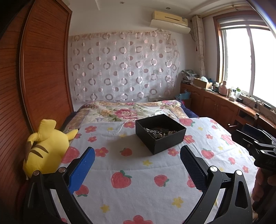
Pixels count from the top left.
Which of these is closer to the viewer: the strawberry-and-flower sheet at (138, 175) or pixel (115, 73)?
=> The strawberry-and-flower sheet at (138, 175).
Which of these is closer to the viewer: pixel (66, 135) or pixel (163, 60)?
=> Pixel (66, 135).
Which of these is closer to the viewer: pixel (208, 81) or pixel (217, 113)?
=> Pixel (217, 113).
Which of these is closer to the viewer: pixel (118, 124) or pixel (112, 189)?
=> Pixel (112, 189).
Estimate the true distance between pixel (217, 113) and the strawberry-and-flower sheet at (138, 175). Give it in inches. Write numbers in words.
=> Sixty-two inches.
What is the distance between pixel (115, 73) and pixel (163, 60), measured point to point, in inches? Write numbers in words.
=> Thirty-nine inches.
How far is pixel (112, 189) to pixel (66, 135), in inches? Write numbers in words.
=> Twenty-two inches.
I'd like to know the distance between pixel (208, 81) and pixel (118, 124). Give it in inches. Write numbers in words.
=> Seventy-five inches.
